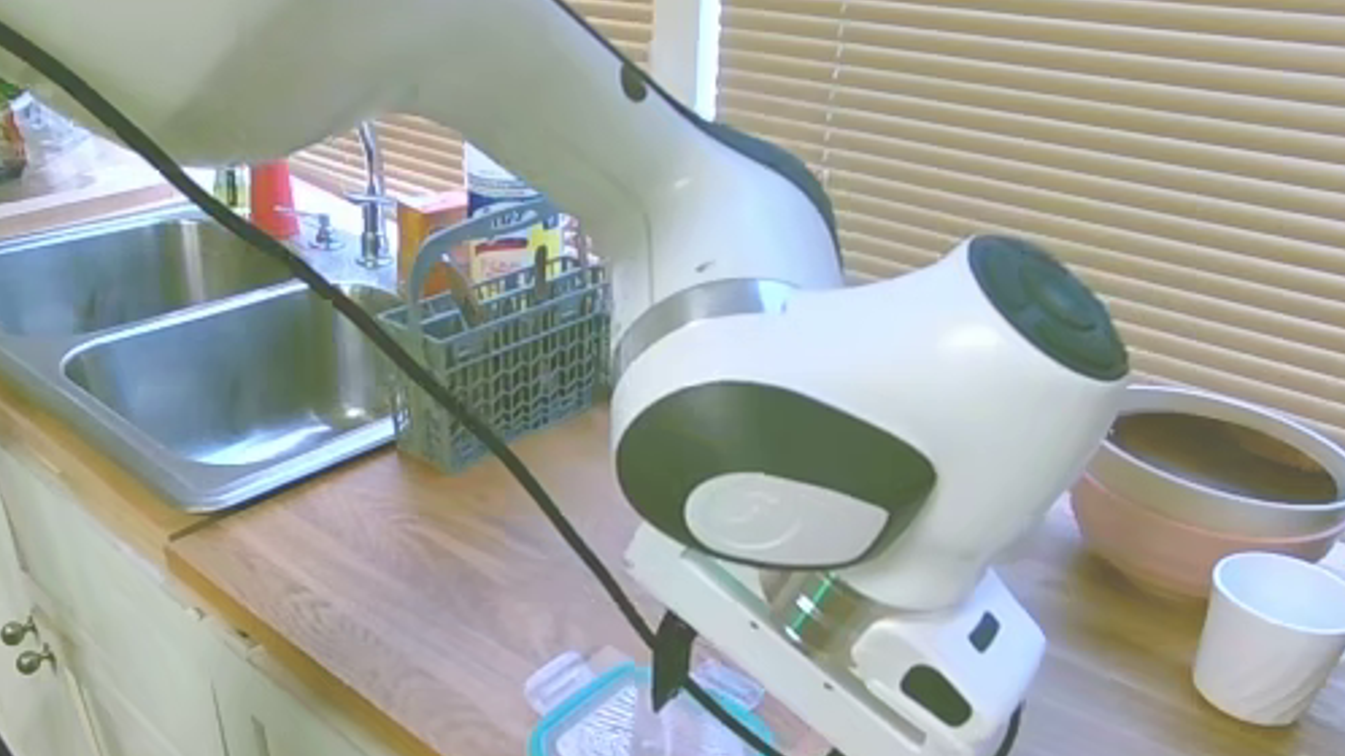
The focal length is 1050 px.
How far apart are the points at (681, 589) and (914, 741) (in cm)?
13.0
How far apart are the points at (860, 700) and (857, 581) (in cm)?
9.3
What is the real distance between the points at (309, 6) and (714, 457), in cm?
17.8
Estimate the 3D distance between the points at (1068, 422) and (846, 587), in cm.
11.2
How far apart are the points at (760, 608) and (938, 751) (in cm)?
10.1
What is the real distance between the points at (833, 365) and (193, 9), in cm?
21.2
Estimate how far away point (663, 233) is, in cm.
40.3
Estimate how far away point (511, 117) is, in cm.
37.8
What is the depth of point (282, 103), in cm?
25.9
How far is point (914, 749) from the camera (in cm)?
47.7
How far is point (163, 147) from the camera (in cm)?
26.5
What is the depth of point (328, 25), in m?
0.249
